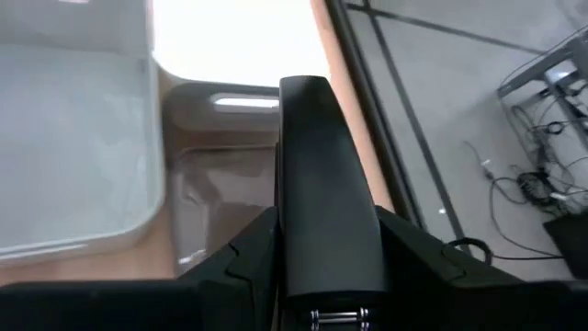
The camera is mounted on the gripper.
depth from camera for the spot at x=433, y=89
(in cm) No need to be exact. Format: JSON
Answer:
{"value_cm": 183}
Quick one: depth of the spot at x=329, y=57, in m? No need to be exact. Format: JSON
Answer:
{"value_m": 0.39}
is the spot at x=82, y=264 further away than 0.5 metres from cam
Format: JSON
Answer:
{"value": false}
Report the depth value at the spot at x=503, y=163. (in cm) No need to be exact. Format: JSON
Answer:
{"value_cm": 174}
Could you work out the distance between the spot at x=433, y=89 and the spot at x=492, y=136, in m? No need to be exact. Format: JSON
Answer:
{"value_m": 0.46}
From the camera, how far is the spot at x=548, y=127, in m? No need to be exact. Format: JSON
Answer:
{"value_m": 1.85}
